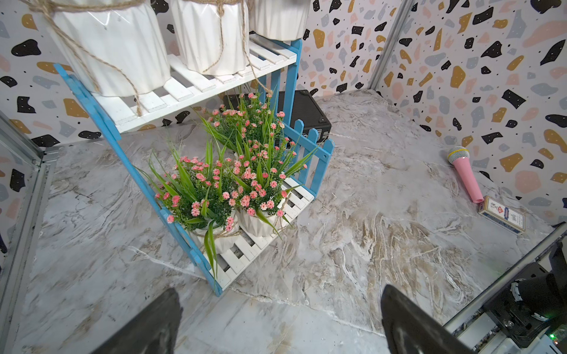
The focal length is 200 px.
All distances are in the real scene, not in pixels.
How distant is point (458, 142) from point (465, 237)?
38.3 centimetres

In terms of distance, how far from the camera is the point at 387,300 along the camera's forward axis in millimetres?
89

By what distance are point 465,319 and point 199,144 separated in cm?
69.4

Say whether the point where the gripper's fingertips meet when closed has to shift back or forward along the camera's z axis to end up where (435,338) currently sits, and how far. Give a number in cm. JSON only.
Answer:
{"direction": "back", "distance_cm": 3.1}

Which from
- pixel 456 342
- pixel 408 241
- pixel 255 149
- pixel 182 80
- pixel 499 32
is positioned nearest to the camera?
pixel 456 342

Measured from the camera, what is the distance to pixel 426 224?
1.599 ft

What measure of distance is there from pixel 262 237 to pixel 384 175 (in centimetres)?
39.7

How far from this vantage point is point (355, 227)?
1.510ft

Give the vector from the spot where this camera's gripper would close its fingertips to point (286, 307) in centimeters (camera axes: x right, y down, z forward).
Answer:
(1.0, 15.6, 25.5)

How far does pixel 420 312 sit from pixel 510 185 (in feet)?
2.811

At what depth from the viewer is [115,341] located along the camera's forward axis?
61mm

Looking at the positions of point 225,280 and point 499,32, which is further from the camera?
point 499,32

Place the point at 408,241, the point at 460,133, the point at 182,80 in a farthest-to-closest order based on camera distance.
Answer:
the point at 460,133, the point at 408,241, the point at 182,80

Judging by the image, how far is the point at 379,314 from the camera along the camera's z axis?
14.19 inches

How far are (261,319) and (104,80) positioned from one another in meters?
0.369

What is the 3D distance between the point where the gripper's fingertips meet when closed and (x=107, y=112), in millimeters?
223

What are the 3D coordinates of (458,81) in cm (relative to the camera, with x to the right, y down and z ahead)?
(58.6, -31.4, 65.1)

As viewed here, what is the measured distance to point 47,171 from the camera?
46.3 cm

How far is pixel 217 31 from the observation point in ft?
0.711

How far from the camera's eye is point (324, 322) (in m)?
0.344

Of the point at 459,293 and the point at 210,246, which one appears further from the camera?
the point at 459,293

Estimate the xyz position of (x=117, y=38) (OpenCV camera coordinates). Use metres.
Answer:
(-0.143, -0.120, 0.175)

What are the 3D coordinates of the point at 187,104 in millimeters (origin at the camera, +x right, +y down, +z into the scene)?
(-105, -84, 225)

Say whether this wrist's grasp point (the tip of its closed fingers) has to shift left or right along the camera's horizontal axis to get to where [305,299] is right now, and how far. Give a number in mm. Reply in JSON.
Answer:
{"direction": "right", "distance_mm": 46}

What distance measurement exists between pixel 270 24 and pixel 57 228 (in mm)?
526

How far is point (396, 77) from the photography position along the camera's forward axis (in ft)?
2.684

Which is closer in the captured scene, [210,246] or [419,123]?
[210,246]
